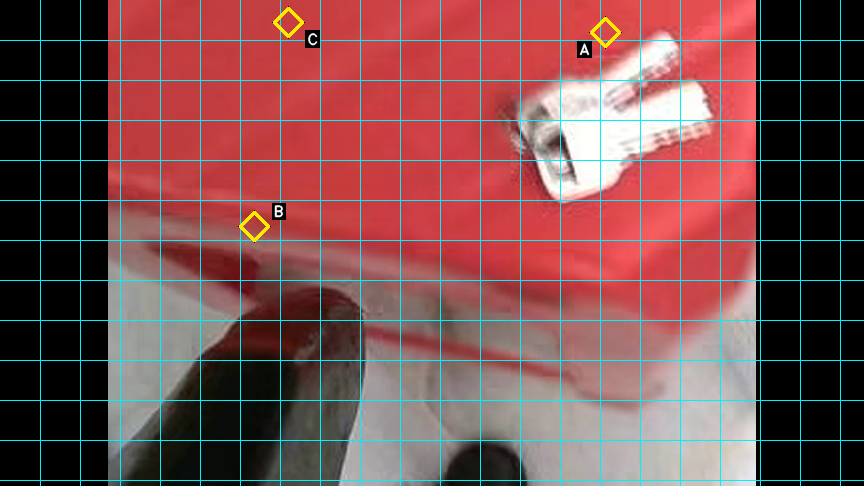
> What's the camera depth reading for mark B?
About 25.0 centimeters
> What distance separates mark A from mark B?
About 12.1 centimeters
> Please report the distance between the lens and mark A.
About 23.9 centimeters
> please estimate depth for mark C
About 25.2 centimeters
